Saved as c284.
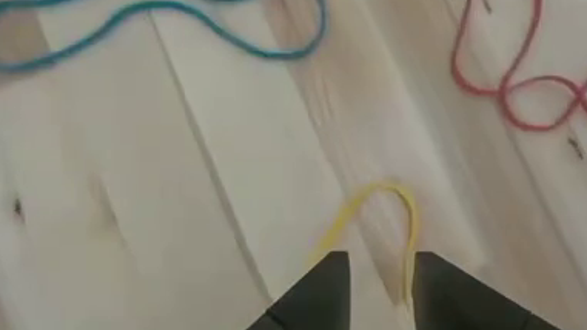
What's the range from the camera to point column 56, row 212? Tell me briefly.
Point column 56, row 212 sits about 20.5 centimetres away.
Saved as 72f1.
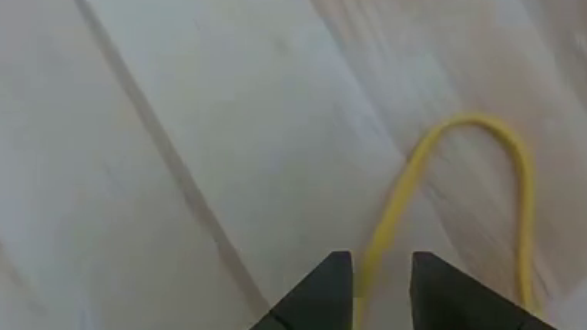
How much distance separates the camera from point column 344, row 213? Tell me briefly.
Depth: 11.4 centimetres.
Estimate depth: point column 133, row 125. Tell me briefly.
11.6 centimetres or so.
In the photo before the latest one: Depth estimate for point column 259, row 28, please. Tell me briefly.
I'd estimate 21.8 centimetres.
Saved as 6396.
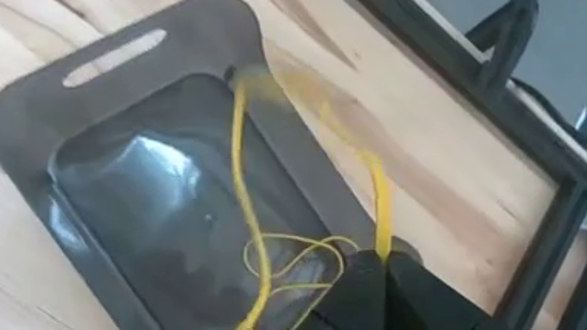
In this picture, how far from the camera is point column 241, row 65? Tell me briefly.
It's 34.2 centimetres away.
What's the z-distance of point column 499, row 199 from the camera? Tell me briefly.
Point column 499, row 199 sits about 37.7 centimetres away.
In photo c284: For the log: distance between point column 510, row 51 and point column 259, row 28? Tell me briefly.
The distance is about 11.0 centimetres.
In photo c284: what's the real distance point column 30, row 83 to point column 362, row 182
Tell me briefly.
14.2 centimetres
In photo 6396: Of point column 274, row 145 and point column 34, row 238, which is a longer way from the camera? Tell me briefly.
Point column 274, row 145 lies farther out.
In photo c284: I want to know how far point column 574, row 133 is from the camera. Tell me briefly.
Its depth is about 21.0 centimetres.
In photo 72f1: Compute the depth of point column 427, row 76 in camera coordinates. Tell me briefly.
About 11.5 centimetres.
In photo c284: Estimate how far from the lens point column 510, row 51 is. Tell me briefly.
About 21.6 centimetres.
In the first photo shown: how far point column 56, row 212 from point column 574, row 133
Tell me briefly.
About 21.9 centimetres apart.
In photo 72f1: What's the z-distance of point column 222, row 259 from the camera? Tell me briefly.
Roughly 11.4 centimetres from the viewpoint.
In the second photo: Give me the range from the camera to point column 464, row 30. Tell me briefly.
11.5 centimetres or so.
